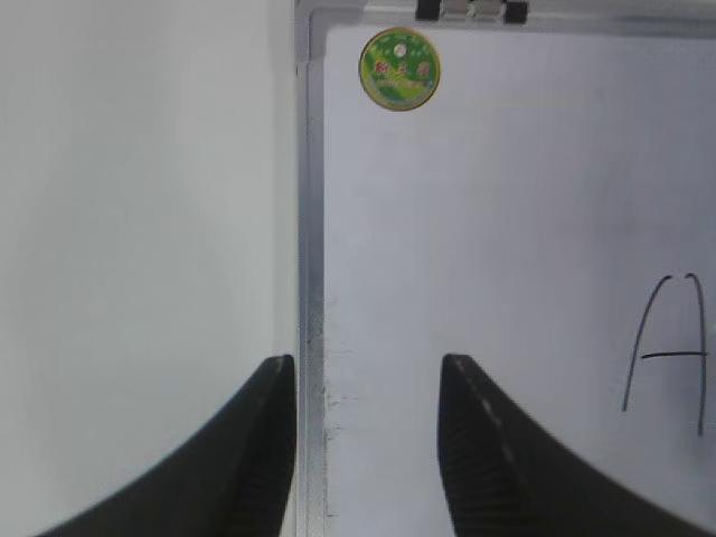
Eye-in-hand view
Point (473, 88) appears at a camera distance of 15 inches.
From point (600, 321) to point (340, 335) it is 7 inches.
Going straight from point (594, 424) to point (473, 88) covers 9 inches.
In the real scene, point (101, 194) and point (481, 93) are separated by 10 inches, point to point.
The range from the camera to point (37, 424) is 13 inches.
Seen from the camera, point (600, 321) lies at a depth of 15 inches.
